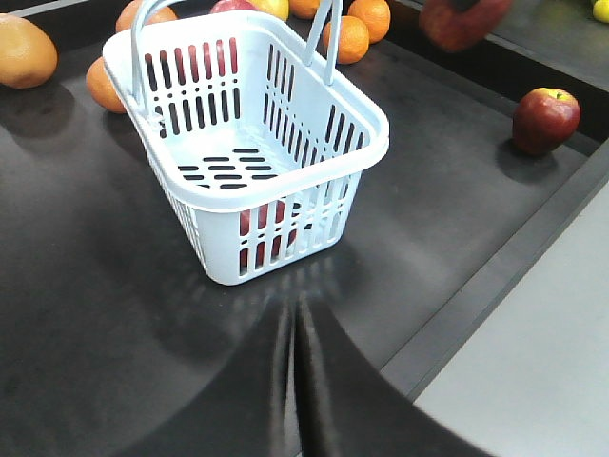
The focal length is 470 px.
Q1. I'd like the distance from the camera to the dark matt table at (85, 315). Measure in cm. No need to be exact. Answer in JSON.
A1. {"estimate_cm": 43}

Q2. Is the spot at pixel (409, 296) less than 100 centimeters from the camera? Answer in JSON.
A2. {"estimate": true}

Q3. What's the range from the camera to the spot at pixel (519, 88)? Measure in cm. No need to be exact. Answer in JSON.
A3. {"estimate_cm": 70}

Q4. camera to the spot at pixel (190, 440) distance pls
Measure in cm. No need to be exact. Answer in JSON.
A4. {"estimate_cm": 6}

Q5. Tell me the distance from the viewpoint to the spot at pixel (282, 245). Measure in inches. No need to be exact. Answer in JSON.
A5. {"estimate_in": 17}

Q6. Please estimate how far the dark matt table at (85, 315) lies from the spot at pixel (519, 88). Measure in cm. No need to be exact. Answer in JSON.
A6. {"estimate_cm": 65}

